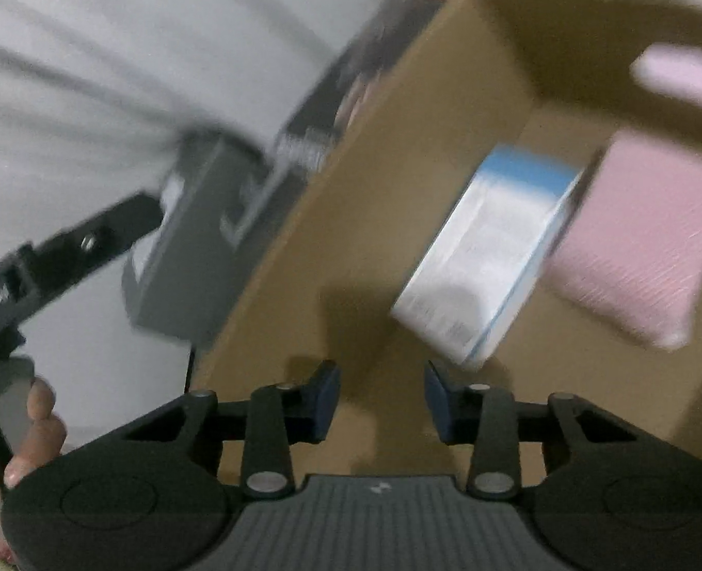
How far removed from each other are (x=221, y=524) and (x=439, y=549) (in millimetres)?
31

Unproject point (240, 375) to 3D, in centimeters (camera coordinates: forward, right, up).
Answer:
(22.3, -6.8, -5.5)

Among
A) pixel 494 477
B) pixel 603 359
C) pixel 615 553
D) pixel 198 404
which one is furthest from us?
pixel 603 359

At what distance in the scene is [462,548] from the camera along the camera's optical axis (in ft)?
0.136

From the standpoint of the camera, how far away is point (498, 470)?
5.9cm

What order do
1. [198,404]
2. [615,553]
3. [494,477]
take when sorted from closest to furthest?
[615,553], [494,477], [198,404]

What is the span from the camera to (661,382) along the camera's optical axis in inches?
6.17

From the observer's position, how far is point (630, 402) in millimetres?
166

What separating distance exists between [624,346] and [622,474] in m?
0.174

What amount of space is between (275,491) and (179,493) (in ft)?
0.053

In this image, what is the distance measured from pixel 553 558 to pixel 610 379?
18.9 cm

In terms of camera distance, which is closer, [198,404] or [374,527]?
[374,527]

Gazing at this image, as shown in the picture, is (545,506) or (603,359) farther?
(603,359)

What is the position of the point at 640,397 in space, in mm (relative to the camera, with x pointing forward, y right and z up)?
(163, 161, -65)

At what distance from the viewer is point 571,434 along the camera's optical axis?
6.5 centimetres

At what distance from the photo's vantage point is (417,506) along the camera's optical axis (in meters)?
0.051

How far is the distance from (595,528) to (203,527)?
57 mm

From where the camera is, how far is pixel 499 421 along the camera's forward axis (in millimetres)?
76

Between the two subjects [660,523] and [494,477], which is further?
[494,477]

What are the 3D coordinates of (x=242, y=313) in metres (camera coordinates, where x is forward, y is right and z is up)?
(0.212, -0.062, -0.016)

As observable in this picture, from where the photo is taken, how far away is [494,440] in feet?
0.227

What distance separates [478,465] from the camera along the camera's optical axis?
6.1 centimetres

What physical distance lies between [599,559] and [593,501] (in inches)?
0.48
